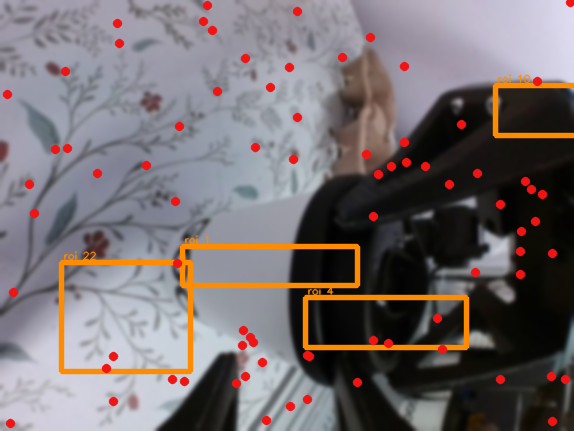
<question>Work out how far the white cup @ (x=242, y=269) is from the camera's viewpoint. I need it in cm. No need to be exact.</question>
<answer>11 cm.</answer>
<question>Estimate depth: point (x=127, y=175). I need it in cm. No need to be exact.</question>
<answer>15 cm.</answer>
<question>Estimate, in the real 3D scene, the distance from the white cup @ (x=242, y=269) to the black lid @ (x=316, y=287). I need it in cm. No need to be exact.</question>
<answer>3 cm.</answer>
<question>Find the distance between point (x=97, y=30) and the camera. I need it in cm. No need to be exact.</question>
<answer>13 cm.</answer>
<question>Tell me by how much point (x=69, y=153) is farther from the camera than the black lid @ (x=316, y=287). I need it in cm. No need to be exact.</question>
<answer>4 cm.</answer>
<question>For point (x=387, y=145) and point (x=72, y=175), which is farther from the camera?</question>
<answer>Point (x=387, y=145).</answer>
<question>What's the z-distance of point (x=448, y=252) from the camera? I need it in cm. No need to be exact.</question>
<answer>30 cm.</answer>
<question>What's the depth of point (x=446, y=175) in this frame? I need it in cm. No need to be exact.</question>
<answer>7 cm.</answer>
